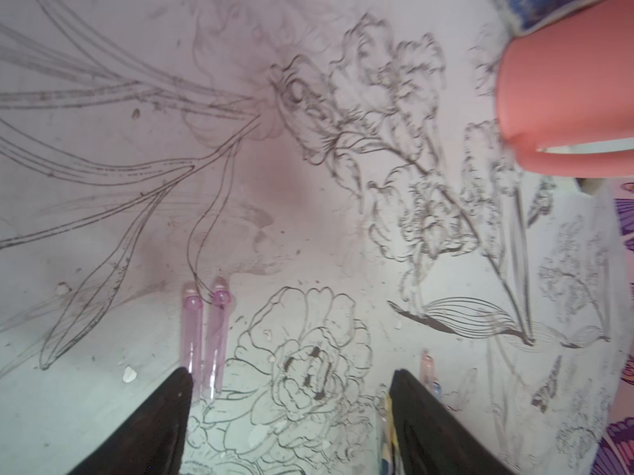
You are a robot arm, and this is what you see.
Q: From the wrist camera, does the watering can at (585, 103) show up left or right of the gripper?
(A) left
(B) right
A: B
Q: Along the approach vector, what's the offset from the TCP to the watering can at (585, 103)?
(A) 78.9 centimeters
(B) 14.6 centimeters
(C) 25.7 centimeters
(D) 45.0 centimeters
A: B
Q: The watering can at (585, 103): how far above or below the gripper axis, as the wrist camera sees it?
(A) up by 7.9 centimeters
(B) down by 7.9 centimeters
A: A
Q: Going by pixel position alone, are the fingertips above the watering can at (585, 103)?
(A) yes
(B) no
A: B
